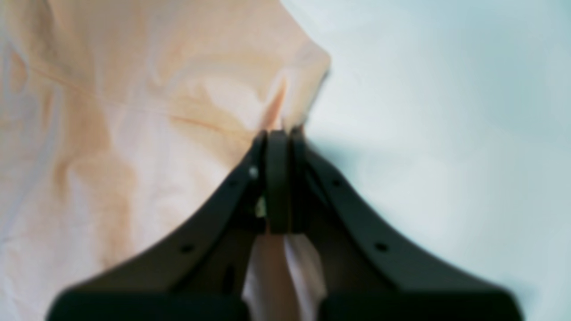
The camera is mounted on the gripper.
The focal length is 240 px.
how far the spot at pixel (68, 281) from the spot at pixel (308, 65)
Report lengths in meters.
0.189
Tell which is farther away: the spot at pixel (32, 14) or the spot at pixel (308, 65).
spot at pixel (32, 14)
Say how far the spot at pixel (461, 60) is from the spot at pixel (445, 243). Report lengths in meters.
0.085
Report the depth value at the spot at pixel (445, 243). Report lengths in meters.
0.111
What distance separates the spot at pixel (396, 132) from the spot at pixel (32, 14), in meters?
0.238
